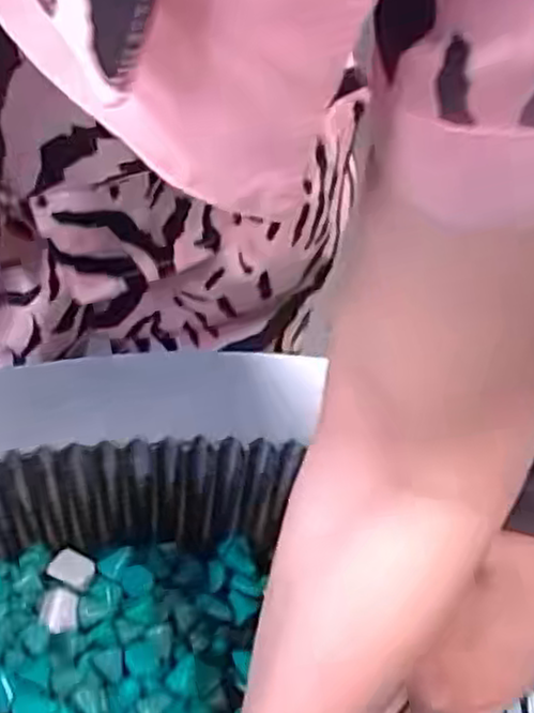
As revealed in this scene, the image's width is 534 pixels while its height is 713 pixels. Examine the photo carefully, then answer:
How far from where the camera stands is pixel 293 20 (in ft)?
0.452

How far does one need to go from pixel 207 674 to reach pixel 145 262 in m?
0.247

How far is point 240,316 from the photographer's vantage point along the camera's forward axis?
53.7 centimetres

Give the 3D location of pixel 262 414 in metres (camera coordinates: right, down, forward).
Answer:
(-0.004, 0.031, 0.386)

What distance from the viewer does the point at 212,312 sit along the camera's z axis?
0.530 meters

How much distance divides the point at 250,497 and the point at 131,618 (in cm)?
9.5

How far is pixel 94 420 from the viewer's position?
0.371 m

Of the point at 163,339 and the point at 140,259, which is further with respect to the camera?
the point at 163,339

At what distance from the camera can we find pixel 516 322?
0.689 feet

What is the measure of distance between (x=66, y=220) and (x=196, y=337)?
0.598ft

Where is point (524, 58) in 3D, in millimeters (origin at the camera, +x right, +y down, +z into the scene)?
(43, -51, 149)

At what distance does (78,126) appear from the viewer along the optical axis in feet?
0.827

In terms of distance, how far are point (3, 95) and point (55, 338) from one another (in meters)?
0.304

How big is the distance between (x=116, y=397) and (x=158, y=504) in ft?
0.259

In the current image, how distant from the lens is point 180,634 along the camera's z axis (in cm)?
38.9

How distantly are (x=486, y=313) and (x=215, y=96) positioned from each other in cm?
9.3

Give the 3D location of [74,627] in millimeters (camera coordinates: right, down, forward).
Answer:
(-103, 145, 376)

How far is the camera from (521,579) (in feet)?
1.088

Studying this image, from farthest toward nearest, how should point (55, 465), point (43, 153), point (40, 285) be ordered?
point (40, 285) > point (55, 465) > point (43, 153)

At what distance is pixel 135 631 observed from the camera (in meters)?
0.382

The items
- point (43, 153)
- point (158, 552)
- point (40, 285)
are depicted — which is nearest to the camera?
point (43, 153)

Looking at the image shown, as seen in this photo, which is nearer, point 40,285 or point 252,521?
point 252,521

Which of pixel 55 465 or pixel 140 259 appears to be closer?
pixel 55 465
